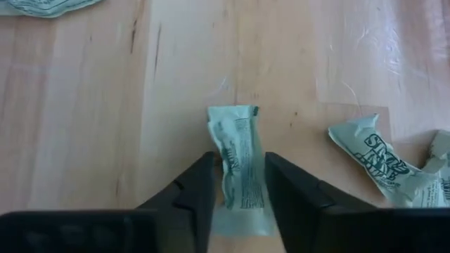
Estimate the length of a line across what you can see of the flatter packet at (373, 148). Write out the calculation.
Physical size ≈ 4.9 cm
Edge pixels: (348, 121), (418, 194)
Size in the image = √((418 − 348)² + (194 − 121)²) = 101 px
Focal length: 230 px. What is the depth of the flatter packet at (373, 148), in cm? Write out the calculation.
Depth = focal length × physical size / size in the image = 230 × 4.9 / 101 = 11.2 cm
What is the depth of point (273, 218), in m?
0.099
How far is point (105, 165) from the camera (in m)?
0.099
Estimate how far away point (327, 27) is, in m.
0.125
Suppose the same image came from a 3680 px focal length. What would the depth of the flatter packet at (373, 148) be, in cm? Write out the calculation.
Depth = focal length × physical size / size in the image = 3680 × 4.9 / 101 = 178.5 cm
